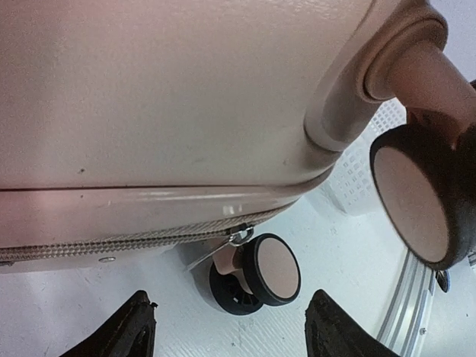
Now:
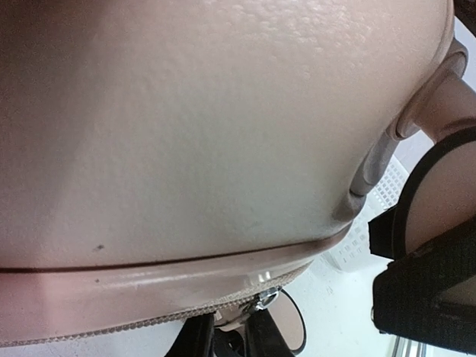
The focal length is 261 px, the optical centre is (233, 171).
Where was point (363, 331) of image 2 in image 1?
[365, 273]
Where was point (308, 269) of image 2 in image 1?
[313, 209]
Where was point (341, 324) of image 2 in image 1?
[343, 264]
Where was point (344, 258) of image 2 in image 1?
[349, 201]
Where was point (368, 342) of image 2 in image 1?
[369, 285]
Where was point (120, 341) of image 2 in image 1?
[137, 267]
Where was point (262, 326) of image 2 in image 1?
on the gripper
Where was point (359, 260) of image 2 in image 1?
[363, 204]
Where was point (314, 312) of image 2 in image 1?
[316, 249]
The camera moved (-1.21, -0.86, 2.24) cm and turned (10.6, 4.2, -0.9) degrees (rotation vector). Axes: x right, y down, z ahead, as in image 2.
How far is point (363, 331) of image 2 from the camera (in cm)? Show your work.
Match in image 1: (365, 273)
Lens distortion: too large to triangulate
Depth by eye ≈ 24.8 cm
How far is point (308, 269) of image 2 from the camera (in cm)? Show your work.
Match in image 1: (313, 209)
Lens distortion: too large to triangulate
Depth by eye ≈ 27.6 cm
